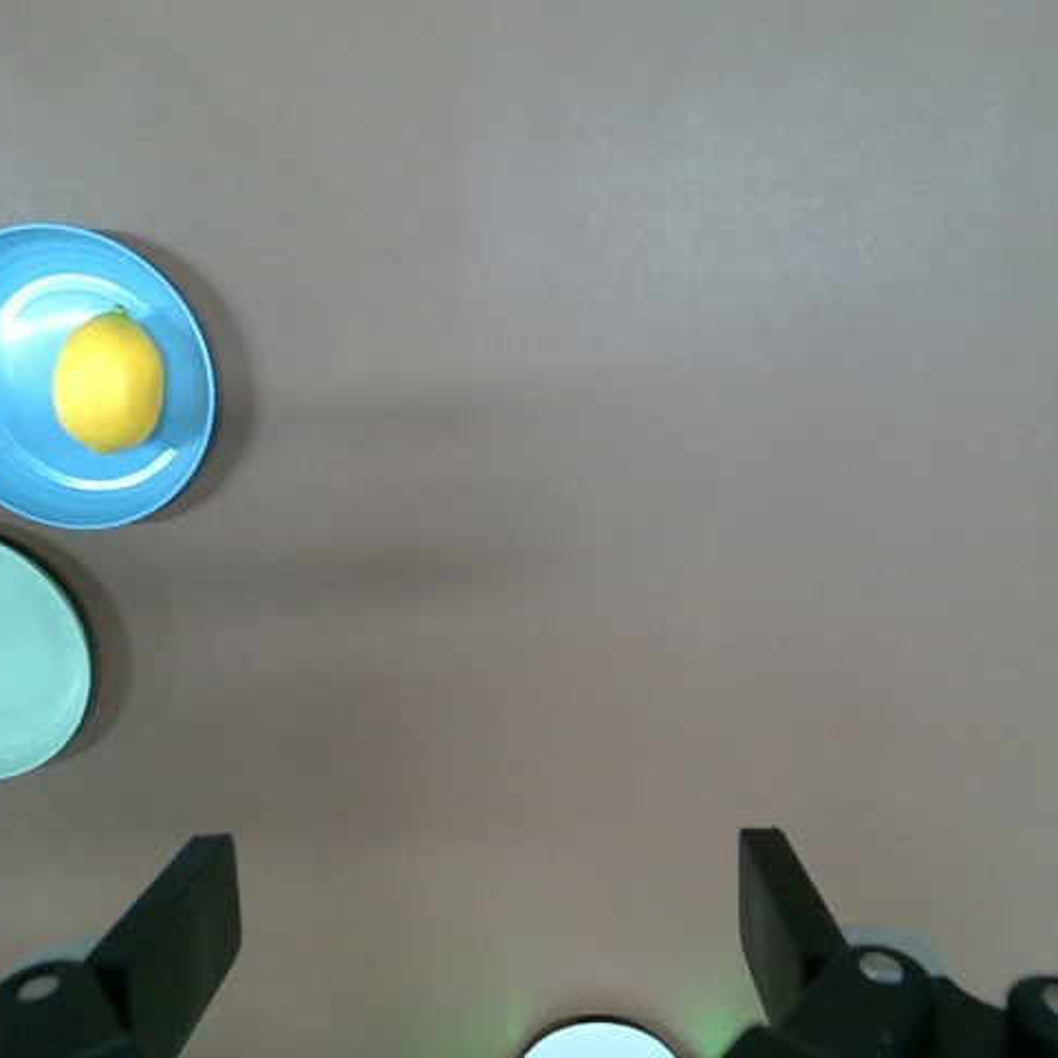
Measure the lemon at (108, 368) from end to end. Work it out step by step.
Real span ~ 8.6 cm
Endpoints: (108, 314), (108, 452)
Span in the image = 452 - 314 = 138 px
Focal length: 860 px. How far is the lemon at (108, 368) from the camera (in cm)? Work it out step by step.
Depth = focal length * real span / span in the image = 860 * 8.6 / 138 = 53.6 cm
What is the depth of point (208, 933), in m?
0.135
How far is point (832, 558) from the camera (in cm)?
59.9
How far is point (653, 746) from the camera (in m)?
0.640
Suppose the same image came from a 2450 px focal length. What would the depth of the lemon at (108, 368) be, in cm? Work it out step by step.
Depth = focal length * real span / span in the image = 2450 * 8.6 / 138 = 152.7 cm
